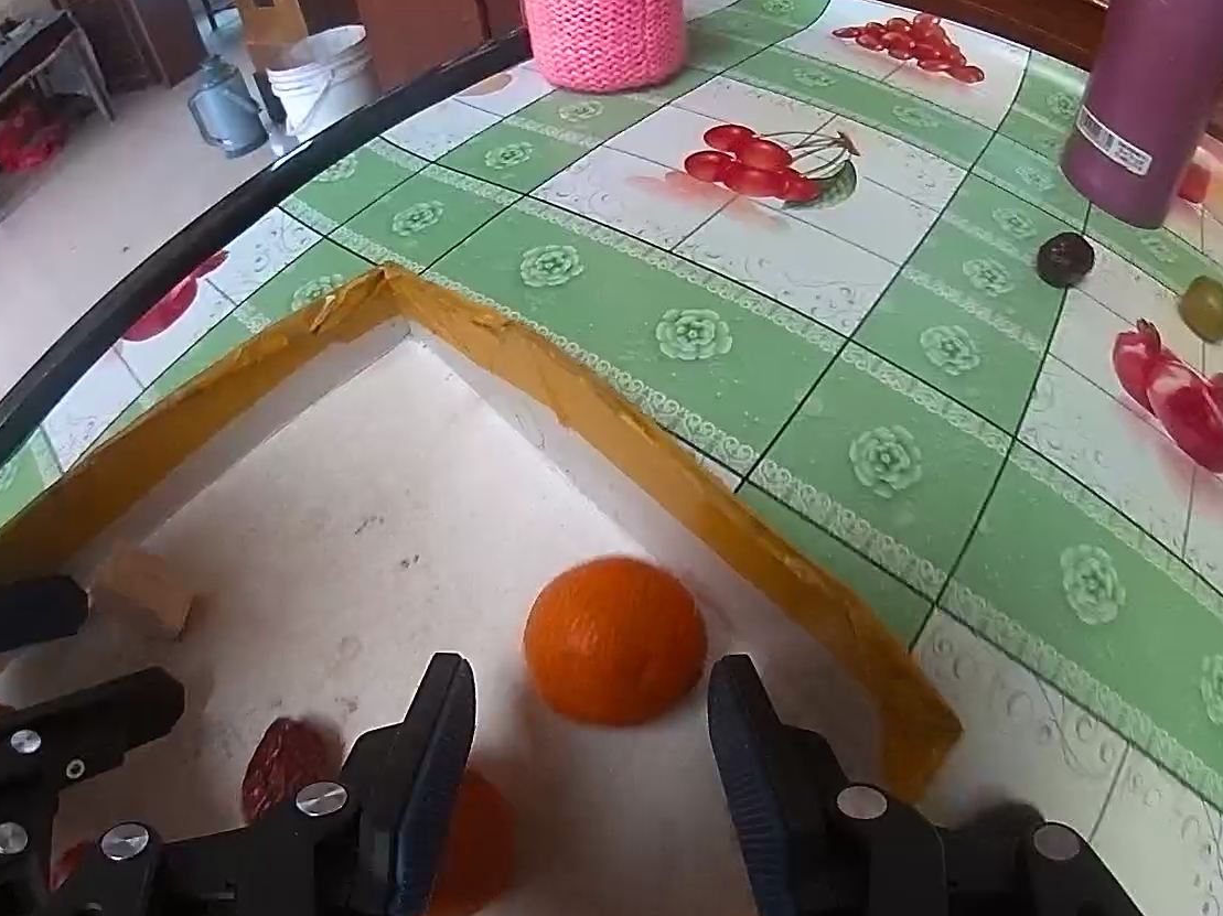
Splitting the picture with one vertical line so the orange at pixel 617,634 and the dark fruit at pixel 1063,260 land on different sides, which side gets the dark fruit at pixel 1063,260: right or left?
Right

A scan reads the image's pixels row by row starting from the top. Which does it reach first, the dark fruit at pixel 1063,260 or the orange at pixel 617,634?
The dark fruit

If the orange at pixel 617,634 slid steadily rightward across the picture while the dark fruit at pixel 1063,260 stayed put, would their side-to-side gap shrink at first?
Yes

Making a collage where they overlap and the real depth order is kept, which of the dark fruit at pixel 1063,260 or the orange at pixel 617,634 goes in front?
The orange

